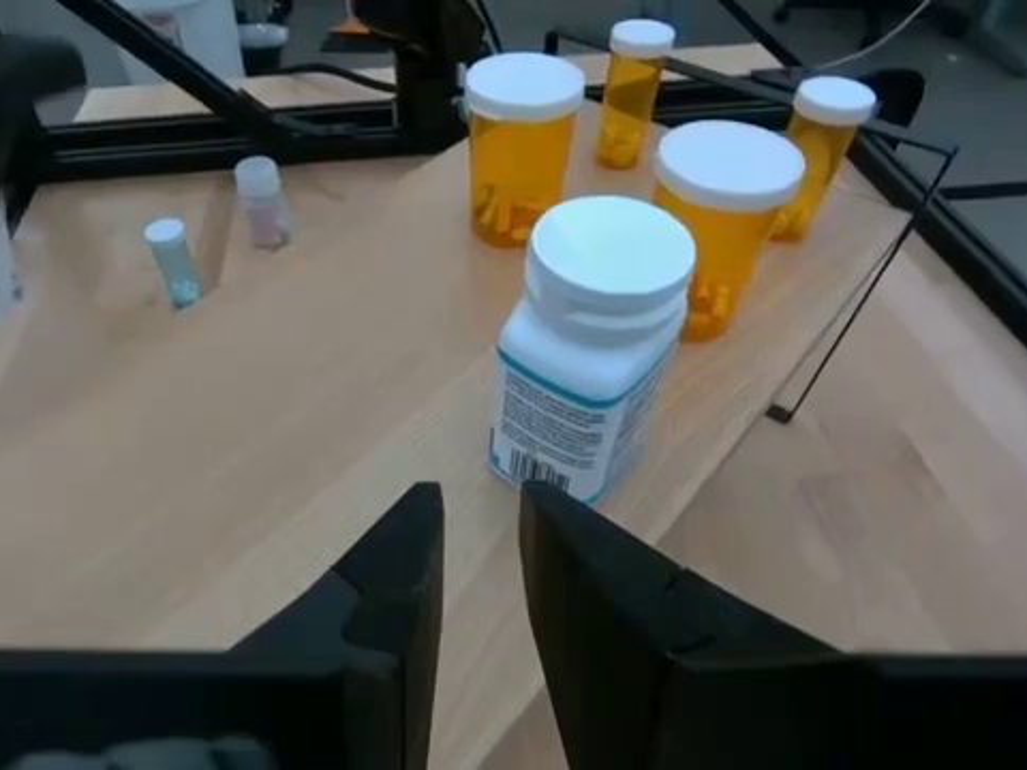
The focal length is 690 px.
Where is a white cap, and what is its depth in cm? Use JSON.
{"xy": [730, 163], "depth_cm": 21.7}
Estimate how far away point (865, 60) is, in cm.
252.5
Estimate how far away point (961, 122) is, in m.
2.23
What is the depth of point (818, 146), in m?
0.26
